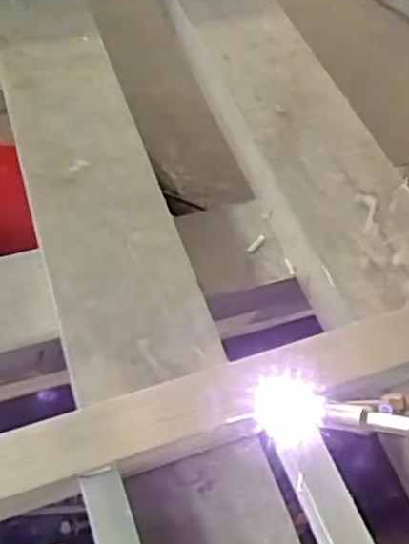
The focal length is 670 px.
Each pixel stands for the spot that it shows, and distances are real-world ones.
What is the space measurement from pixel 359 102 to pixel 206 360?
122.0 centimetres

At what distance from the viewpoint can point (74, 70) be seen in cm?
71.5

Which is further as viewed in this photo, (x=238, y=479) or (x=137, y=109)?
(x=137, y=109)

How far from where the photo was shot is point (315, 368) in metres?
0.487

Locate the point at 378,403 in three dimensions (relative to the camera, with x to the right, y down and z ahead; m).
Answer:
(0.112, 0.084, 0.456)

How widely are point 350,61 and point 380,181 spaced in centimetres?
128.6

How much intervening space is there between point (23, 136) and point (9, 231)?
761mm

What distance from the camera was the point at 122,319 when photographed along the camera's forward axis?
0.547 metres

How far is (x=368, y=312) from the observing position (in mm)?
576

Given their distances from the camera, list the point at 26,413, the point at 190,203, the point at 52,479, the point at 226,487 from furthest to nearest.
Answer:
the point at 190,203 > the point at 26,413 > the point at 226,487 > the point at 52,479

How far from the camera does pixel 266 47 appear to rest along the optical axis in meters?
0.754

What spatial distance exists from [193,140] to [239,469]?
45.59 inches

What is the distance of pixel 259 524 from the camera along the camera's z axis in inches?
18.79

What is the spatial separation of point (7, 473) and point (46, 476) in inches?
0.97

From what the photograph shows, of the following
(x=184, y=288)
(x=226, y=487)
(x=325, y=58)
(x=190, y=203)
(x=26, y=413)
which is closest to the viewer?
(x=226, y=487)

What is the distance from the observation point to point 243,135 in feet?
2.286

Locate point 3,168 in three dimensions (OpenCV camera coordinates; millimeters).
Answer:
(-409, -211, 1332)

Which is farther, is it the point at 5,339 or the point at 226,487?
the point at 5,339

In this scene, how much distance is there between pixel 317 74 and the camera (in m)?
0.733

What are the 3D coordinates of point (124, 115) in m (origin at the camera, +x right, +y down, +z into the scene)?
(-0.081, -0.158, 0.663)

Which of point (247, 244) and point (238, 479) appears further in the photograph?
point (247, 244)

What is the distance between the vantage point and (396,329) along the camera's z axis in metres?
0.517

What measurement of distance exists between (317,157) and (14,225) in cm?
87.7
